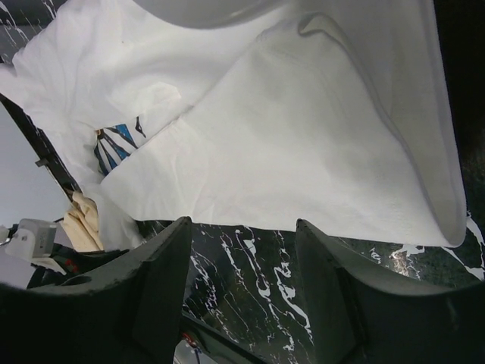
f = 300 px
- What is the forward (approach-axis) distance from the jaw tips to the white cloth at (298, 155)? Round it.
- It's 0.06 metres.
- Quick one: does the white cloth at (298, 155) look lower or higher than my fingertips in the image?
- The white cloth at (298, 155) is higher in the image.
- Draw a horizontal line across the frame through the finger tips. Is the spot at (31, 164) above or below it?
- The spot at (31, 164) appears above the finger tips in the frame.
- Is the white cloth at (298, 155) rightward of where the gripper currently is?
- Yep
